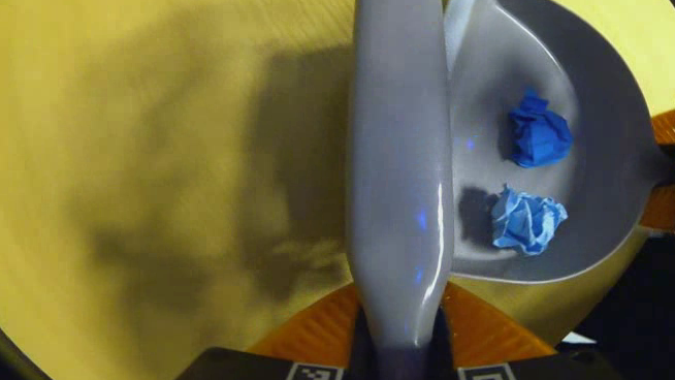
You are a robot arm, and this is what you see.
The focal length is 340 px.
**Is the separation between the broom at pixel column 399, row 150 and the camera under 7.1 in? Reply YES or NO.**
YES

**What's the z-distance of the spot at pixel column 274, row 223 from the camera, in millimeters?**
The depth is 197 mm.

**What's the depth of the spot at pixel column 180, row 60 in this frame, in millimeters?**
The spot at pixel column 180, row 60 sits about 180 mm away.

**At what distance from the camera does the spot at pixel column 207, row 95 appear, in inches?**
Around 7.2 in.

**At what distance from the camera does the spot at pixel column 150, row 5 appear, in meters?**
Close to 0.176 m.

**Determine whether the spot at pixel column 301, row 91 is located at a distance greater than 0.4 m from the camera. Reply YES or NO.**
NO

